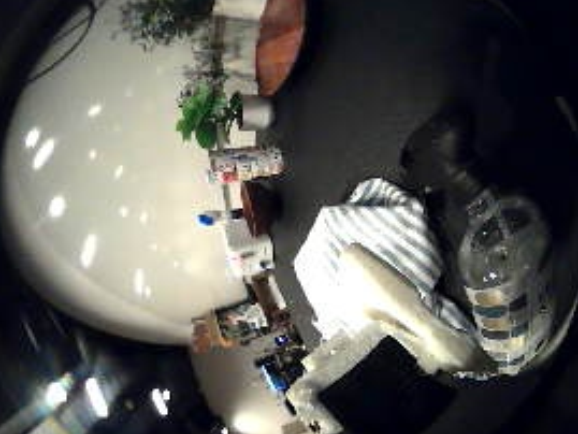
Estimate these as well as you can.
**Could you tell me how far apart pixel <265, 87> and pixel <351, 117> really are?
[A] 141 millimetres [B] 242 millimetres [C] 417 millimetres**
B

**Could you tell me how far apart pixel <196, 243> and pixel <256, 235> really are?
[A] 1159 millimetres [B] 717 millimetres [C] 1874 millimetres**
B

**Could you tell me how far apart pixel <179, 304> and pixel <353, 222> really are?
[A] 2042 millimetres [B] 1019 millimetres**
A

**i need the depth for pixel <179, 304>
[A] 719 millimetres [B] 1443 millimetres**
B

**distance camera pixel <351, 117>
[A] 263 millimetres [B] 180 millimetres**
B

**What's the camera's distance to pixel <265, 87>?
[A] 300 millimetres [B] 515 millimetres [C] 882 millimetres**
A

**For this image, determine the depth of pixel <196, 243>.
[A] 456 millimetres [B] 4099 millimetres [C] 948 millimetres [D] 1971 millimetres**
C

**Nearer to camera: pixel <256, 235>, or pixel <385, 237>?
[A] pixel <256, 235> [B] pixel <385, 237>**
B

